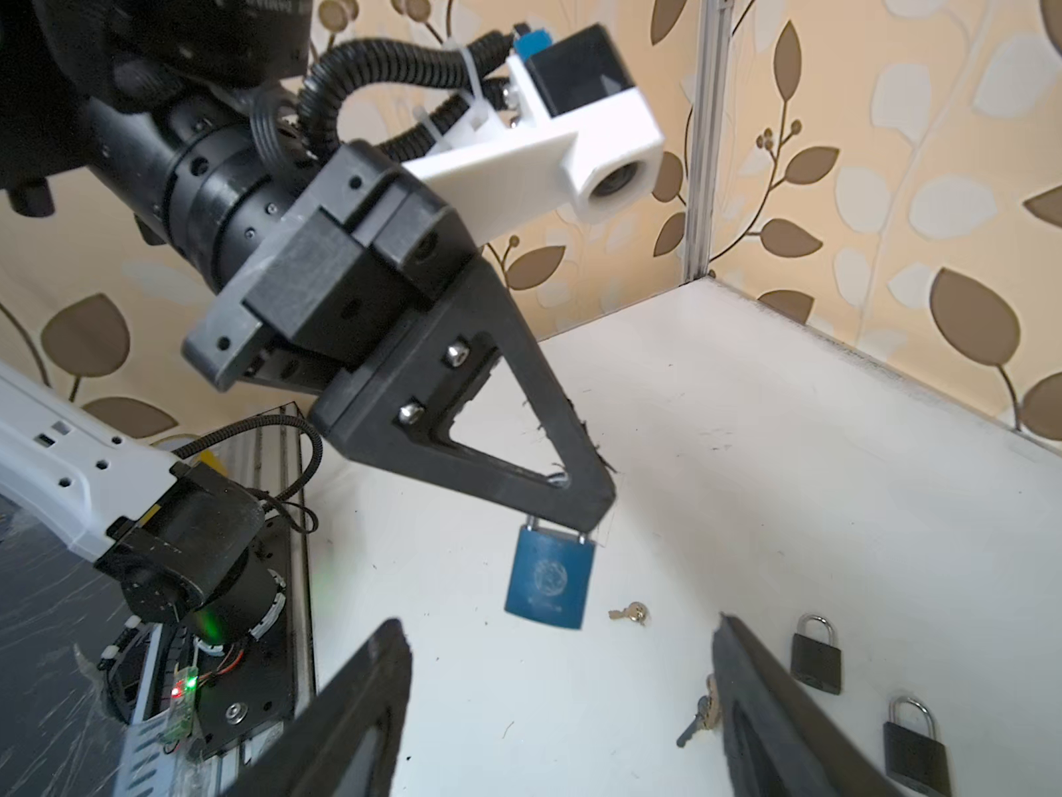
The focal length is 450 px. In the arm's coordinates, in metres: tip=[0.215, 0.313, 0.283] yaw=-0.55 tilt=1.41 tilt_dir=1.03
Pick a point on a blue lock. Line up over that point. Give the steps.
Blue lock: at (551, 579)
Spot straight below the gripper: below the picture
Offset right in the picture: about -0.004 m
Offset up in the picture: about 0.031 m
Picture right, in the arm's axes = (cos(yaw), sin(yaw)) = (cos(-0.55), sin(-0.55)) = (0.853, -0.523)
Picture up, in the arm's axes = (-sin(yaw), cos(yaw)) = (0.523, 0.853)
Move = offset right * picture right + offset up * picture up = -0.004 * (0.853, -0.523) + 0.031 * (0.523, 0.853) = (0.013, 0.029) m
Goal = tip + move = (0.215, 0.313) + (0.013, 0.029) = (0.228, 0.342) m
Length of the move = sqrt(0.013^2 + 0.029^2) = 0.032 m
Already lined up (within 0.02 m)? 0.032 >= 0.02, so no
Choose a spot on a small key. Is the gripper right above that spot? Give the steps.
Small key: at (630, 612)
Spot straight below the gripper: below the picture
Offset right in the picture: about 0.040 m
Offset up in the picture: about 0.151 m
Picture right, in the arm's axes = (cos(yaw), sin(yaw)) = (cos(-0.55), sin(-0.55)) = (0.853, -0.523)
Picture up, in the arm's axes = (-sin(yaw), cos(yaw)) = (0.523, 0.853)
Move = offset right * picture right + offset up * picture up = 0.040 * (0.853, -0.523) + 0.151 * (0.523, 0.853) = (0.113, 0.108) m
Goal = tip + move = (0.215, 0.313) + (0.113, 0.108) = (0.328, 0.421) m
Length of the move = sqrt(0.113^2 + 0.108^2) = 0.156 m
Lined up (within 0.02 m)? 0.156 >= 0.02, so no
